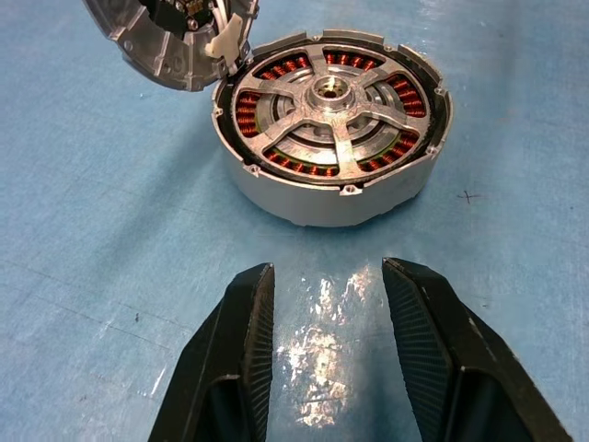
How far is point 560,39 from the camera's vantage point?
0.20m

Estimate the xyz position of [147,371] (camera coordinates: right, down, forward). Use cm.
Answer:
(-4.9, 4.8, 11.9)

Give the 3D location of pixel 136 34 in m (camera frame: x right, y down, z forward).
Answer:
(-0.046, -0.055, 0.103)

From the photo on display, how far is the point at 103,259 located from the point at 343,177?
0.10m

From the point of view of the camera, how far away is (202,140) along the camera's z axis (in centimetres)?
16.9

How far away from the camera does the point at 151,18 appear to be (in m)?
0.11

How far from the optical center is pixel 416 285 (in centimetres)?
8.4

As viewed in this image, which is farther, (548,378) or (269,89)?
(269,89)

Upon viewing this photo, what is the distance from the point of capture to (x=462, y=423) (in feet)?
0.22

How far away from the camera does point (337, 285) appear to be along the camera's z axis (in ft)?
0.43

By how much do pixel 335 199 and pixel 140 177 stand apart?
91 mm

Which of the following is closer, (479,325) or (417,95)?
(479,325)

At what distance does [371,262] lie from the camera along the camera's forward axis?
137 millimetres

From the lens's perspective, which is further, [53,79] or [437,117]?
[53,79]

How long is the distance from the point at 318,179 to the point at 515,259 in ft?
0.27

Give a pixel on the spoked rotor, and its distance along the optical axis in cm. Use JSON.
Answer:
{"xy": [332, 92], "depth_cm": 14.1}

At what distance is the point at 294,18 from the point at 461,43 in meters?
0.10

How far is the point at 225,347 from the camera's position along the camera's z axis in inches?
2.73
